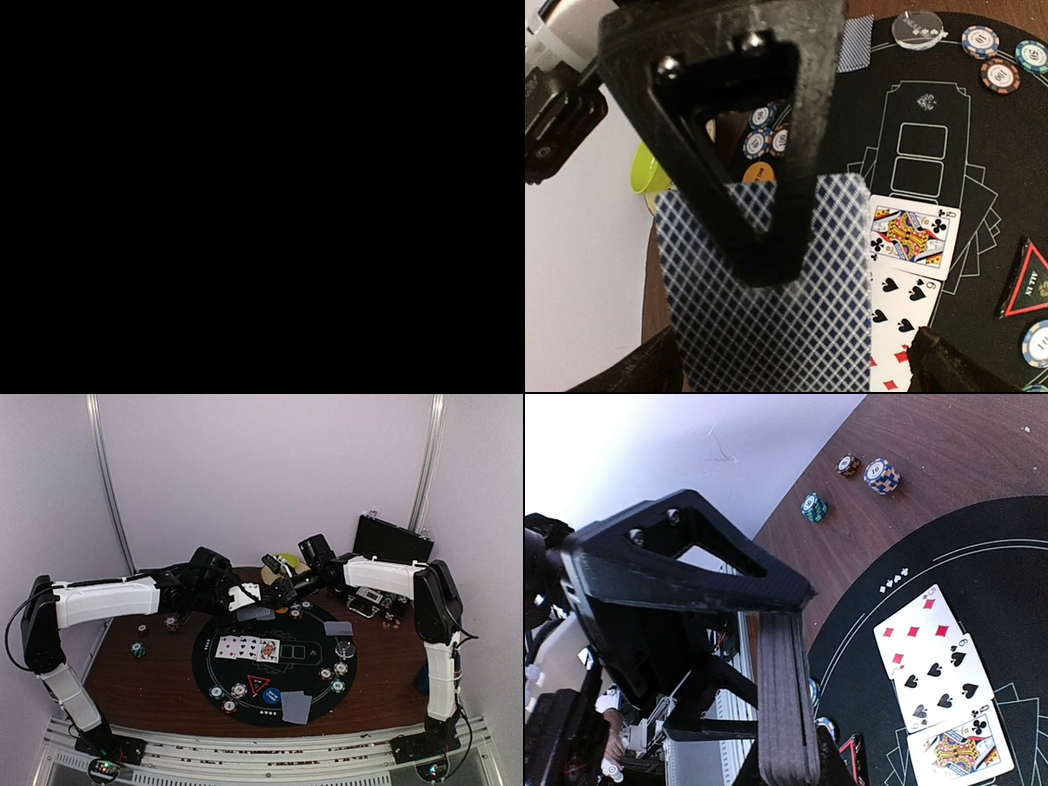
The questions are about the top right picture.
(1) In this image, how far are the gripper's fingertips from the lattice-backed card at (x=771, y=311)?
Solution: 0.030m
